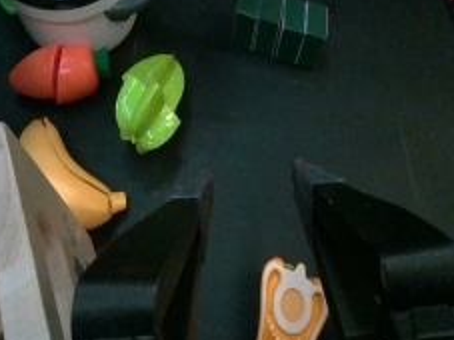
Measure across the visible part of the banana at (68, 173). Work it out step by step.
Real size ≈ 8.3 cm
Edges: (24, 129), (110, 215)
Apparent size = √((110 − 24)² + (215 − 129)²) = 122 px
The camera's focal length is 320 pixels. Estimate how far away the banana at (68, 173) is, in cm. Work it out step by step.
Depth = focal length × real size ÷ apparent size = 320 × 8.3 ÷ 122 = 21.8 cm
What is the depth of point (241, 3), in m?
0.299
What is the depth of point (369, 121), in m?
0.311
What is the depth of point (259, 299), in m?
0.235
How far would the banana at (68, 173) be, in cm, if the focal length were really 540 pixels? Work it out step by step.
Depth = focal length × real size ÷ apparent size = 540 × 8.3 ÷ 122 = 36.7 cm
